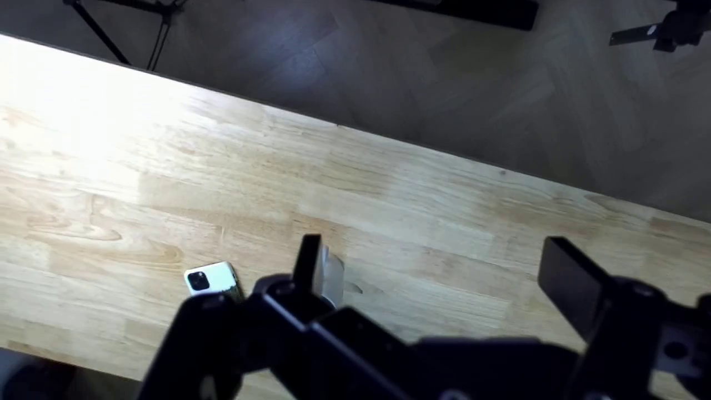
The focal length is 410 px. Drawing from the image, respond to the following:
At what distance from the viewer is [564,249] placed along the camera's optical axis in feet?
0.469

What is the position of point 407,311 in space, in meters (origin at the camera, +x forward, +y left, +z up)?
(0.625, -0.077, -0.169)

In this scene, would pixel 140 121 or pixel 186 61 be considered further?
pixel 186 61

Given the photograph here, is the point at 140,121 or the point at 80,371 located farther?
the point at 80,371

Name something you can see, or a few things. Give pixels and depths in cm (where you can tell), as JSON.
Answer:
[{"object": "phone", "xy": [216, 278], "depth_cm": 61.6}, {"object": "cup", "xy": [334, 281]}]

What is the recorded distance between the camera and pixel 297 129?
548mm

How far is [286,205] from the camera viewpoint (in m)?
0.582

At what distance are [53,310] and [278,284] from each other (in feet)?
2.422

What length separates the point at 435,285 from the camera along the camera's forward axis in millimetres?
608

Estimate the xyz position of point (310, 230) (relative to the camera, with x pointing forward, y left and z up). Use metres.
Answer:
(0.593, 0.069, -0.041)

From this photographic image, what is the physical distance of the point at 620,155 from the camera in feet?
3.980

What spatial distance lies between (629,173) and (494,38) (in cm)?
57.6

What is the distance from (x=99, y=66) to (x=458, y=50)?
0.923m

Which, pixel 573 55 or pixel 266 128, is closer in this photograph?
pixel 266 128

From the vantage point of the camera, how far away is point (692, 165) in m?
1.209

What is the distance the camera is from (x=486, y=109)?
1.202 metres

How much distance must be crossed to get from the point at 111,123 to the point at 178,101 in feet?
0.336

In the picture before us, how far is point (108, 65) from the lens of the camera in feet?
1.768
